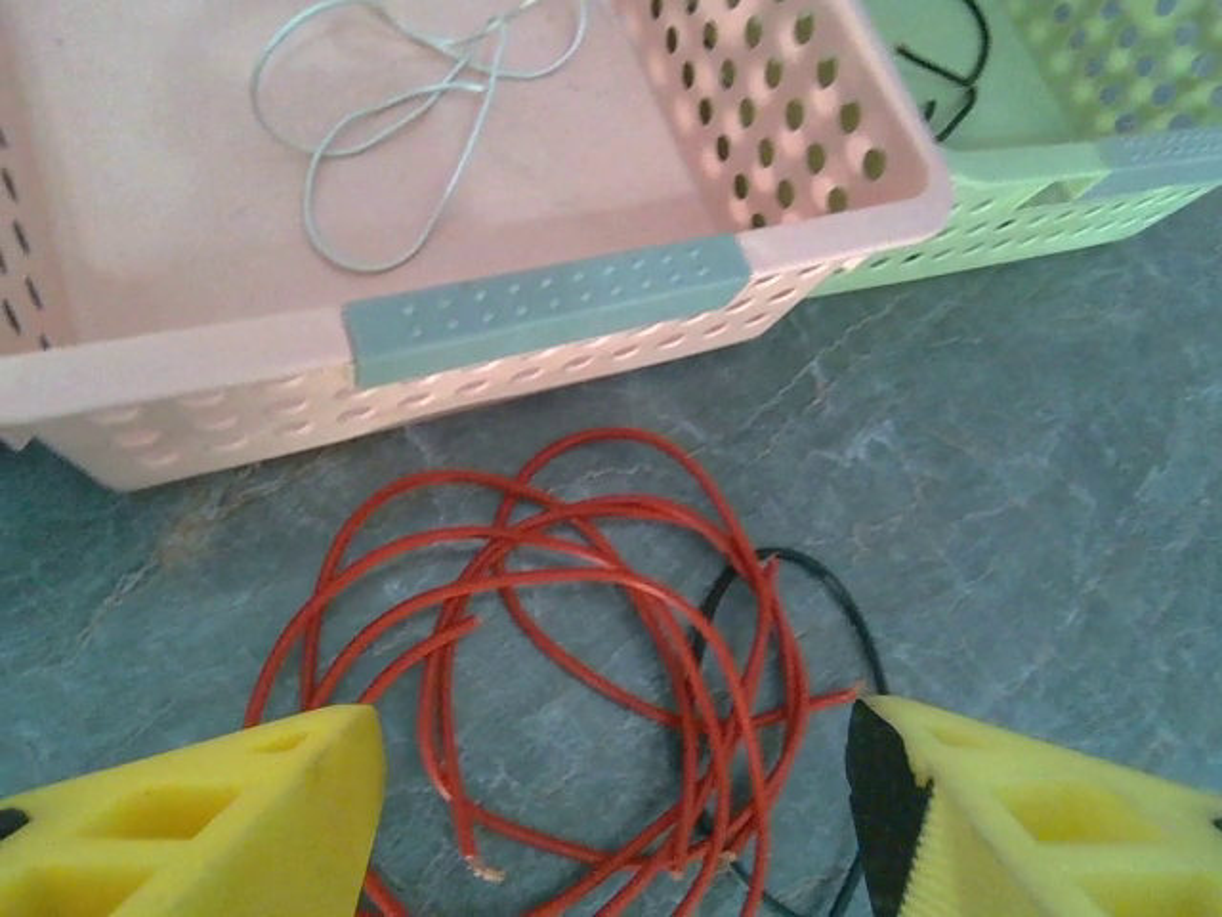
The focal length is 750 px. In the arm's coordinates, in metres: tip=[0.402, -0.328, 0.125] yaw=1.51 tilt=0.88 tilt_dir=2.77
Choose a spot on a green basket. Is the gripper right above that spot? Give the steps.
Green basket: pixel (1051, 128)
Where the gripper would land: (473, 746)
Offset right in the picture ≈ 0.242 m
Offset up in the picture ≈ 0.257 m
Picture right, in the arm's axes = (cos(yaw), sin(yaw)) = (cos(1.51), sin(1.51)) = (0.061, 0.998)
Picture up, in the arm's axes = (-sin(yaw), cos(yaw)) = (-0.998, 0.061)
Move = offset right * picture right + offset up * picture up = 0.242 * (0.061, 0.998) + 0.257 * (-0.998, 0.061) = (-0.242, 0.257) m
Target = tip + move = (0.402, -0.328) + (-0.242, 0.257) = (0.160, -0.071) m
Length of the move = sqrt((-0.242)^2 + 0.257^2) = 0.353 m
Lined up (within 0.02 m)? 0.353 >= 0.02, so no
